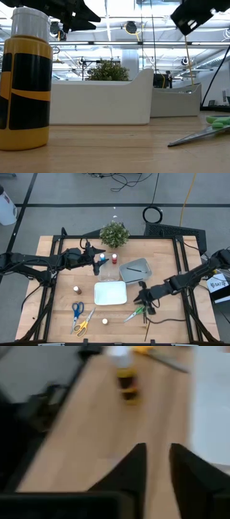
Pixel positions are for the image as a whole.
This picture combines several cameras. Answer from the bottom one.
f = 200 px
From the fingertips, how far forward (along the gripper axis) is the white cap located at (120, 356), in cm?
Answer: 17.0 centimetres.
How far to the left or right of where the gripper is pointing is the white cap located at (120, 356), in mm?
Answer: My estimate is 33 millimetres to the left.
